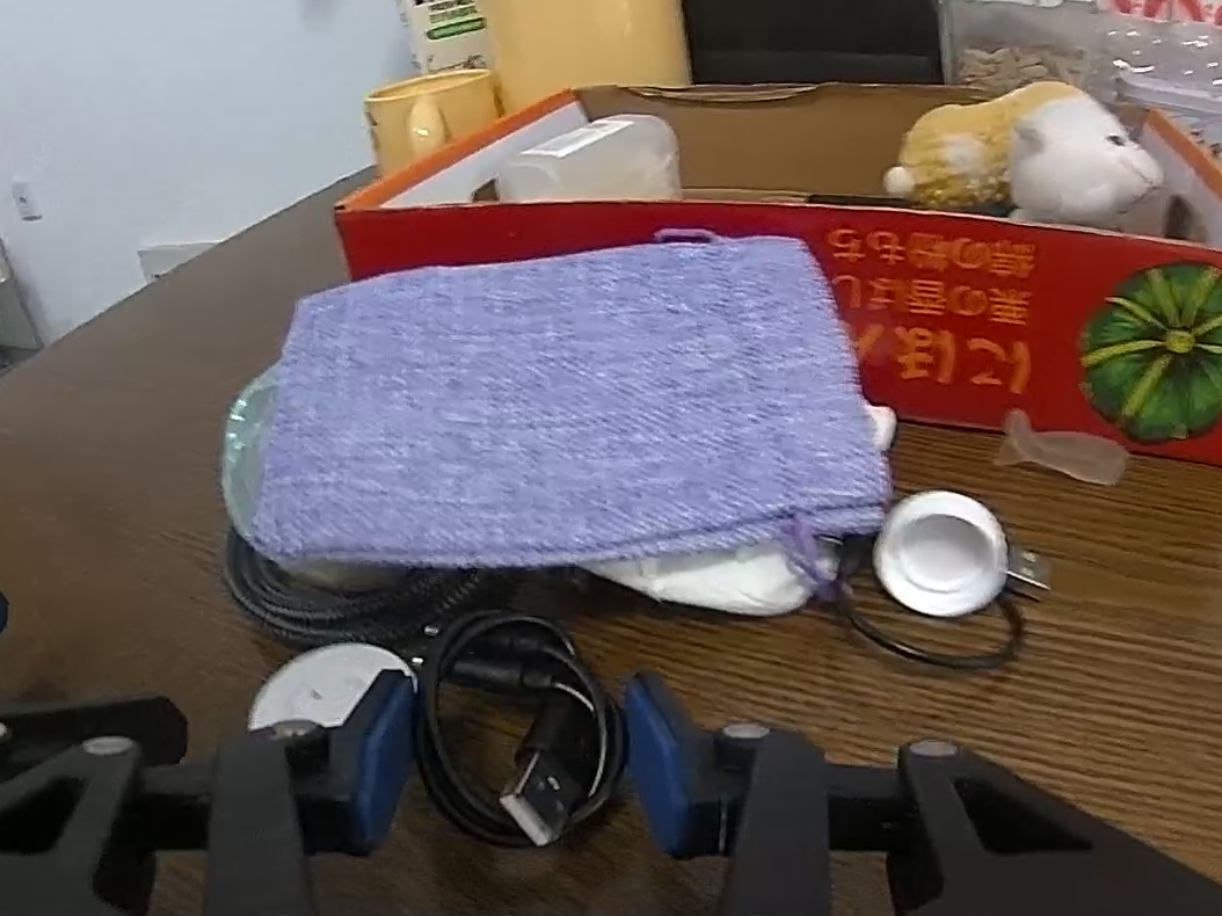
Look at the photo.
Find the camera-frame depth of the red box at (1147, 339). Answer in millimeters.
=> 195 millimeters
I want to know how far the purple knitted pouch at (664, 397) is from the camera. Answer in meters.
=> 0.202 meters
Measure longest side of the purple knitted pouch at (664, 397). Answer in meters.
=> 0.141 meters
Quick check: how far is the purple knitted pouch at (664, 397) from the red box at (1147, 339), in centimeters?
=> 14.5 centimeters
